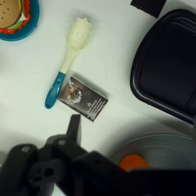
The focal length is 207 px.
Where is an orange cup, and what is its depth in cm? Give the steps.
Position in the image: (133, 161)
Opposite edges: (119, 164), (145, 160)
Span in the image = sqrt((145 - 119)^2 + (164 - 160)^2) = 26 px
Physical span ≈ 4.7 cm
Distance from the camera = focal length * physical span / span in the image = 207 * 4.7 / 26 = 37.4 cm
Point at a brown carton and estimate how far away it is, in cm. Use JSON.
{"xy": [83, 98], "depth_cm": 34.9}
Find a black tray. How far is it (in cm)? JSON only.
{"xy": [191, 62], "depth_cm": 34.1}
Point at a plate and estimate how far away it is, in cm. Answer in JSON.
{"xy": [169, 147], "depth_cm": 38.1}
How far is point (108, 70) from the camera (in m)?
0.35
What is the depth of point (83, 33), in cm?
32.4
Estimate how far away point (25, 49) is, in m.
0.35
